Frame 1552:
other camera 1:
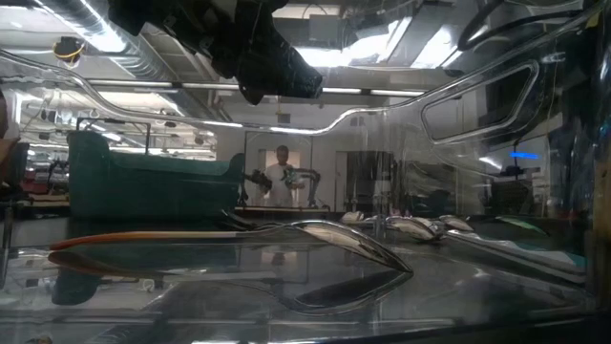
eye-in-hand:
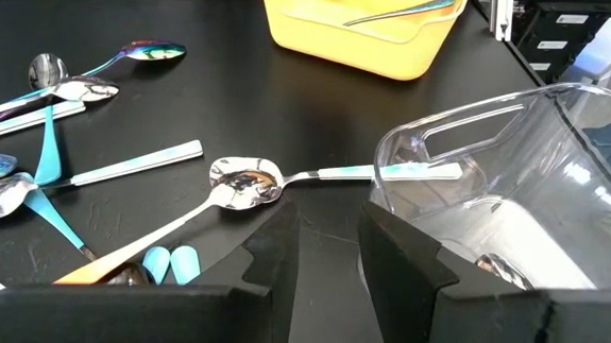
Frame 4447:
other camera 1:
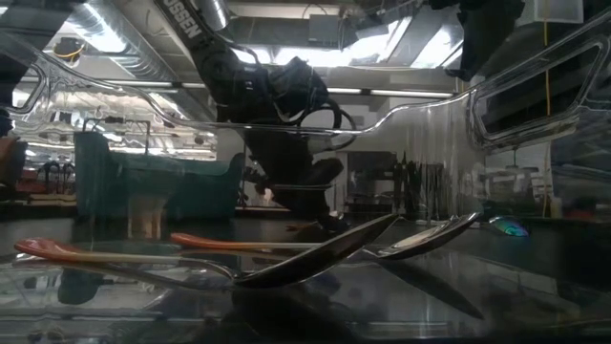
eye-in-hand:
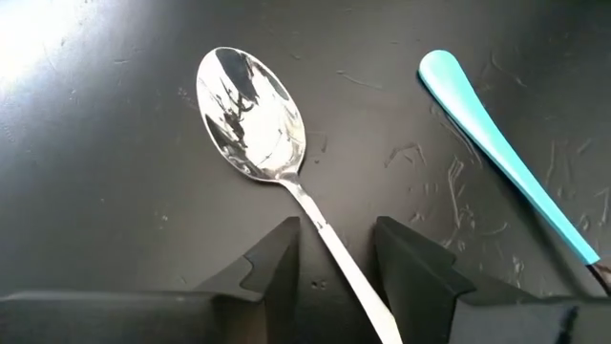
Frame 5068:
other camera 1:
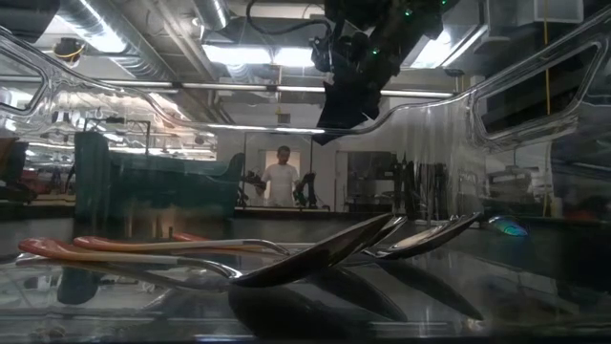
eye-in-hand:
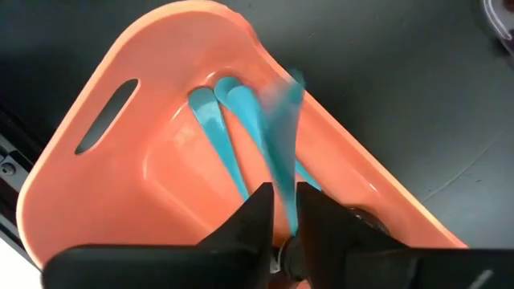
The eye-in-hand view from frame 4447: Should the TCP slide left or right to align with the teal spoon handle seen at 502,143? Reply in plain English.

Right, I think.

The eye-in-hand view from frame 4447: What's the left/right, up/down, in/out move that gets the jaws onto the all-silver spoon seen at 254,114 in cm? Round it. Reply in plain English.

It's 3 cm left, 4 cm up and 2 cm forward.

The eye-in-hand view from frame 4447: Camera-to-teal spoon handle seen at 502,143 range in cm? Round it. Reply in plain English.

Roughly 11 cm.

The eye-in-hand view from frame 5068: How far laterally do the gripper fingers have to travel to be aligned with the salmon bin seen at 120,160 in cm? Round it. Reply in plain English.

About 10 cm left, I think.

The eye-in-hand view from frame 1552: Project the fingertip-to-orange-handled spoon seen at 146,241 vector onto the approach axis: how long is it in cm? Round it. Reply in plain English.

It's 10 cm.

